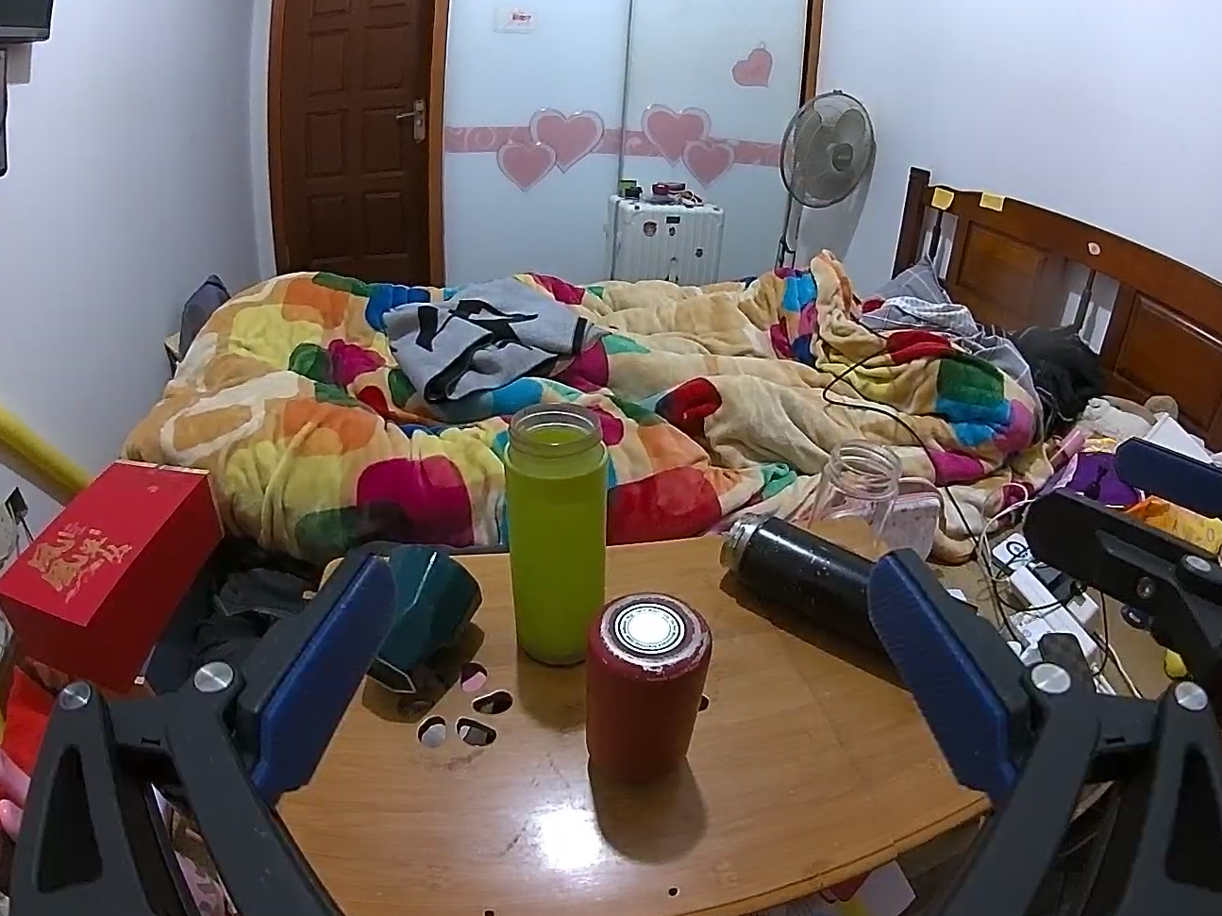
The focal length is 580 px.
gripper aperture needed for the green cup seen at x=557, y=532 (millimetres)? 60 mm.
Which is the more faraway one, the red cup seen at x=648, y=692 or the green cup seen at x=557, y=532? The green cup.
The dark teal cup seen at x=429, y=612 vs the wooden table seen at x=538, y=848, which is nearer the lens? The wooden table.
